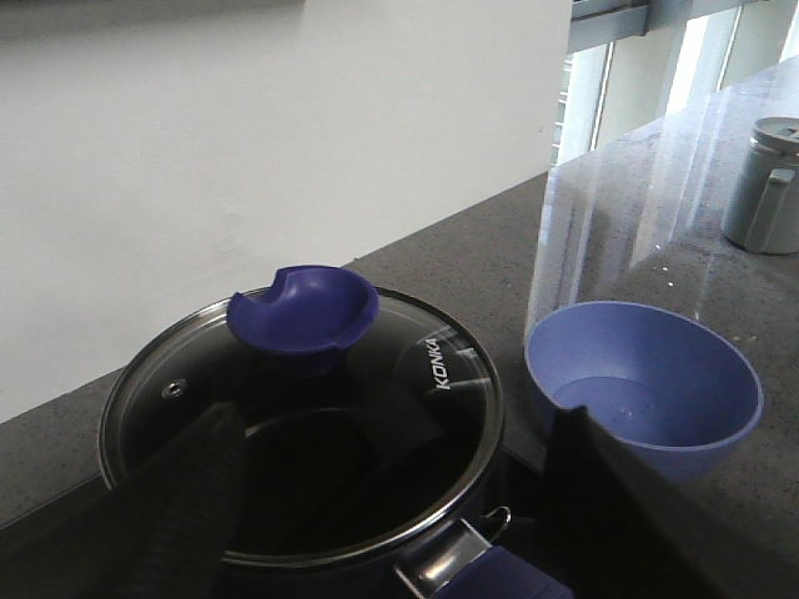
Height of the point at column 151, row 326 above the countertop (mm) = 29
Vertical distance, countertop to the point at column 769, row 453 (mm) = 0
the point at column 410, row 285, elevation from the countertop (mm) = 0
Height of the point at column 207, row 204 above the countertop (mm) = 115
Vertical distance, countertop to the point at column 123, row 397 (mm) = 147
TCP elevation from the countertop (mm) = 243
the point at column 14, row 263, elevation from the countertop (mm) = 119
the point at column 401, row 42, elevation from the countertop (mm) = 205
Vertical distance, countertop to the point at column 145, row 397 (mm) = 146
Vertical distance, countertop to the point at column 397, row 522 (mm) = 150
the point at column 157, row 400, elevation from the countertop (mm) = 147
